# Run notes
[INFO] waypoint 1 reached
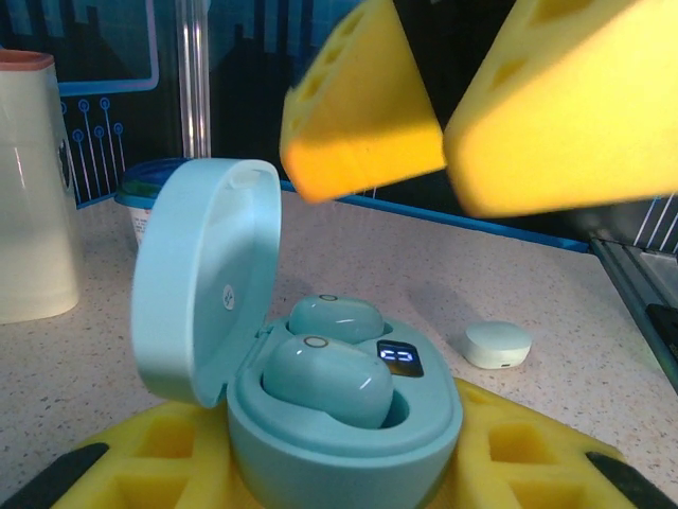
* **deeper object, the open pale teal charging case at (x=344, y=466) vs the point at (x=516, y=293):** point at (x=516, y=293)
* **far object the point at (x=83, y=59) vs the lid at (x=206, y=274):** point at (x=83, y=59)
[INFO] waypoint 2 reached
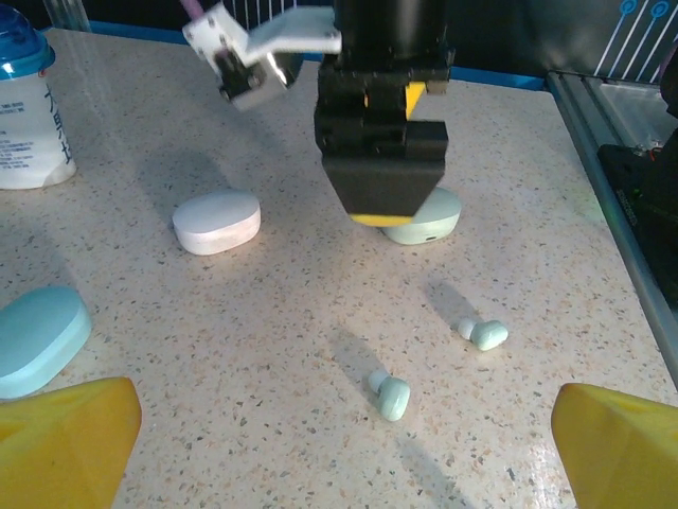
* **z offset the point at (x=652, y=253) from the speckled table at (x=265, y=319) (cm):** 5
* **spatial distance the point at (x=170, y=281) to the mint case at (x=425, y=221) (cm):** 17
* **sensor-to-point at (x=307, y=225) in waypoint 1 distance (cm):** 59
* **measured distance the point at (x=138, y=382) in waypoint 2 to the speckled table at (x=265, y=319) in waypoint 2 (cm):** 8
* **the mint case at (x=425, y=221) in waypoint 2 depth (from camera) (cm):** 28
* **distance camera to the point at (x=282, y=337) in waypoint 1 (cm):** 8
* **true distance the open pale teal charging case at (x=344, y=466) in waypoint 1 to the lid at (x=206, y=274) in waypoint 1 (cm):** 3
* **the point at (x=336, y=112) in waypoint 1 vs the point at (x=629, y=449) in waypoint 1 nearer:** point at (x=336, y=112) in waypoint 1
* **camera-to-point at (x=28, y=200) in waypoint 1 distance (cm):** 31
